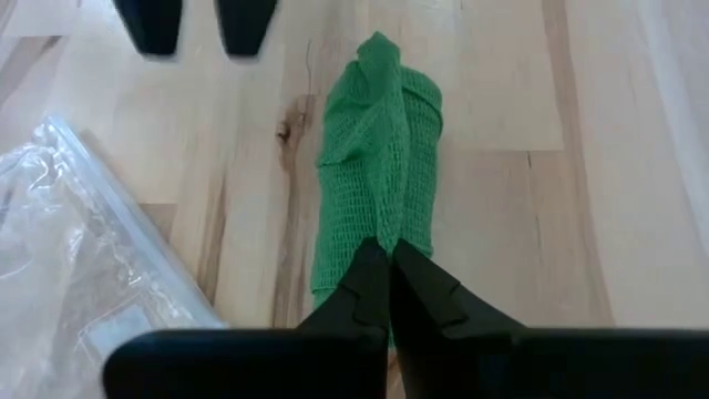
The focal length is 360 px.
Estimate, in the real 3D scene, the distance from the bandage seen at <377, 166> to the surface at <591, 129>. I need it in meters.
around 0.104 meters
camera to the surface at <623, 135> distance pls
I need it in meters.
around 0.153 meters
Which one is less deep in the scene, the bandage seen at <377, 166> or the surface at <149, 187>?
the bandage seen at <377, 166>
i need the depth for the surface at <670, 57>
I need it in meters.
around 0.162 meters
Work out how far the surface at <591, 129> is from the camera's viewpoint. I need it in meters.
around 0.156 meters
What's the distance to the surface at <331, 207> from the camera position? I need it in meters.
around 0.127 meters
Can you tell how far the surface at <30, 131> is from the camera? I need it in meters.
around 0.190 meters
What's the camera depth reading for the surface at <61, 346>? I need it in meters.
around 0.147 meters
